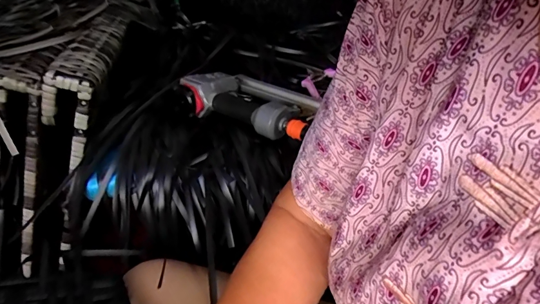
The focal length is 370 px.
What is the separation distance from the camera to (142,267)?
20.68 inches

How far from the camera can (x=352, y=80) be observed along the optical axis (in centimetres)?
26.8

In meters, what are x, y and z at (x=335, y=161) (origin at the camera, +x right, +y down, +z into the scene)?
(0.053, 0.008, 0.300)

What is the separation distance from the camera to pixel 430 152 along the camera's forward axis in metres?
0.195

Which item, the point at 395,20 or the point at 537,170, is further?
the point at 395,20

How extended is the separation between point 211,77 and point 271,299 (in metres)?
0.432

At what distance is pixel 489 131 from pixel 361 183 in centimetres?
9.7

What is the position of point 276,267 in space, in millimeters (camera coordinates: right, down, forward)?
(5, 98, 315)

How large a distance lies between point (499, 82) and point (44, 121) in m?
0.576

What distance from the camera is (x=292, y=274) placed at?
31.3 centimetres

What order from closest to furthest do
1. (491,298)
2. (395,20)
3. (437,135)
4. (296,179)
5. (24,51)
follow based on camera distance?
1. (491,298)
2. (437,135)
3. (395,20)
4. (296,179)
5. (24,51)

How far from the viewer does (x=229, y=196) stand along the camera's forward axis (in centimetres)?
53.7

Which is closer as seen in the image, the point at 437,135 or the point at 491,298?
the point at 491,298

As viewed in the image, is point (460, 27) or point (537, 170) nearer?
point (537, 170)

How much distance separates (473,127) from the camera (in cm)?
17.3

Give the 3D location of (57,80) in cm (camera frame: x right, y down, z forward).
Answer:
(-29.3, -9.9, 51.3)

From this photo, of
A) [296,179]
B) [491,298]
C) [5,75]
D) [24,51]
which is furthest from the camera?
[24,51]

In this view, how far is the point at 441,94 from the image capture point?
19.2 cm

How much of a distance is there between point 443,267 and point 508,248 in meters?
0.030

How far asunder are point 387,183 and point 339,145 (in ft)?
0.195

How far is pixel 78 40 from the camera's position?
0.604m

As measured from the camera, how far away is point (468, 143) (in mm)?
181

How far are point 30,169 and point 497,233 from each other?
0.662 meters
